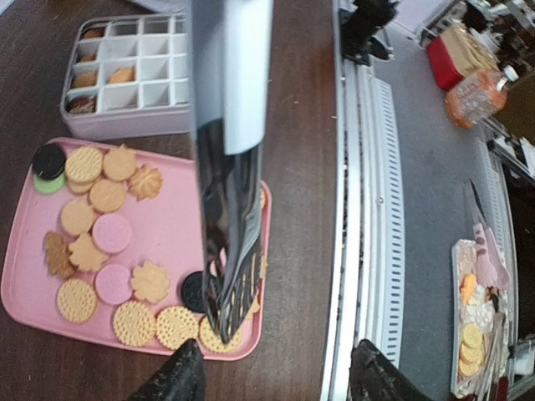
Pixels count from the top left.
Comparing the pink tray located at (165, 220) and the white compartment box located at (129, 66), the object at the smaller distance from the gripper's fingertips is the pink tray.
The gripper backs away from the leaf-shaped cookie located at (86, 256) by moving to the right.
